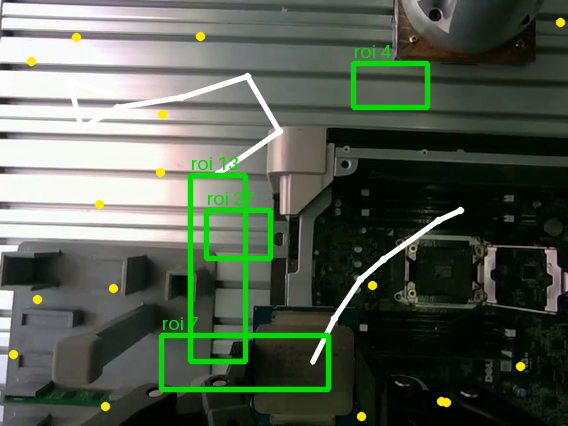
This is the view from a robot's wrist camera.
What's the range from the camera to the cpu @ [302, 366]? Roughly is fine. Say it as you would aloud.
Fifteen centimetres.

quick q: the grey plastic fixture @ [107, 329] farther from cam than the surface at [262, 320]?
Yes.

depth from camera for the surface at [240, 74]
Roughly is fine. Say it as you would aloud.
Forty centimetres.

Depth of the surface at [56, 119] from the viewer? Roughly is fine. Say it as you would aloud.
Forty centimetres.

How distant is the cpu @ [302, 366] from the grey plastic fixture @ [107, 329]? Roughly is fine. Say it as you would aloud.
Twenty centimetres.

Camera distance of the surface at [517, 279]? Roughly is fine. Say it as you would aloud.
Thirty-seven centimetres.

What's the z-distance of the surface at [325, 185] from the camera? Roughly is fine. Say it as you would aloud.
Twenty-two centimetres.

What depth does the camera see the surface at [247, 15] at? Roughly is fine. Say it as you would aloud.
Forty-one centimetres.

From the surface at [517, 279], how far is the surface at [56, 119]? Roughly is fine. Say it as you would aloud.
Fifty-four centimetres.

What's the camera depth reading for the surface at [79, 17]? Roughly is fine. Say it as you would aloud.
Forty-one centimetres.

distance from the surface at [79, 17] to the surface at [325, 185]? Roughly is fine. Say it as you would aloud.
Thirty-eight centimetres.

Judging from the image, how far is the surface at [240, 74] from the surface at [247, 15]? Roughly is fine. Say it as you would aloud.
Seven centimetres.

